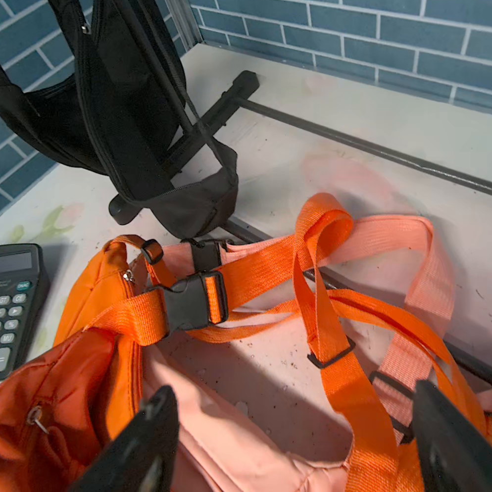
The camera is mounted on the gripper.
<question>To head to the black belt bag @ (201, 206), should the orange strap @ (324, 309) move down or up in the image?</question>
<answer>Up</answer>
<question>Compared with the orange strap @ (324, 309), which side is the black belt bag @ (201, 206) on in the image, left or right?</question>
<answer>Left</answer>
